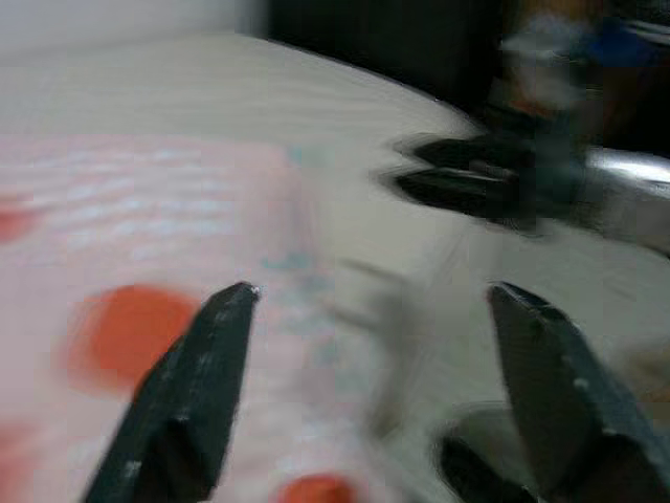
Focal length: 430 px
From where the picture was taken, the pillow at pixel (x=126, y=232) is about 23 centimeters away.
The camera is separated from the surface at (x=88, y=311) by 21 centimeters.
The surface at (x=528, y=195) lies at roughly 26 centimeters from the camera.
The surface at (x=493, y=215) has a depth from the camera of 27 centimeters.
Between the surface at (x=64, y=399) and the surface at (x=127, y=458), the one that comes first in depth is the surface at (x=127, y=458).
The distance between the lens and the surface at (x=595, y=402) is 7 centimeters.
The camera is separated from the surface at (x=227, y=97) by 83 centimeters.
